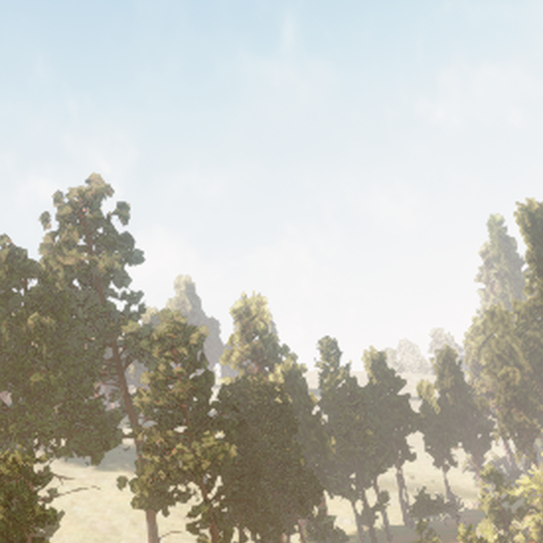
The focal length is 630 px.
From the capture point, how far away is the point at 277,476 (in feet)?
252

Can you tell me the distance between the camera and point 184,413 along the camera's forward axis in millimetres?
65825

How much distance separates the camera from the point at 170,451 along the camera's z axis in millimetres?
63204

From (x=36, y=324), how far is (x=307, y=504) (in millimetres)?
38352

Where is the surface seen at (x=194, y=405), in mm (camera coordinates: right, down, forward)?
(-8110, 14774, 68790)

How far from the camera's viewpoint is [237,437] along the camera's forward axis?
66.4 meters

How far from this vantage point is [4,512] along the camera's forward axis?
47.5 meters

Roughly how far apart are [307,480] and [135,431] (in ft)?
75.7

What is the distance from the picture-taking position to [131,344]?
77.6 meters

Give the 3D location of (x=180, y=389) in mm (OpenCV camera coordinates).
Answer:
(-9123, 12423, 65462)

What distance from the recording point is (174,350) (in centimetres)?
6827

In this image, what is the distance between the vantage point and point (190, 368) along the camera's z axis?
218ft

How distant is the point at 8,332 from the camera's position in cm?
6759

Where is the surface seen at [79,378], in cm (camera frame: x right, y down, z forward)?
(-2160, 1246, 7348)
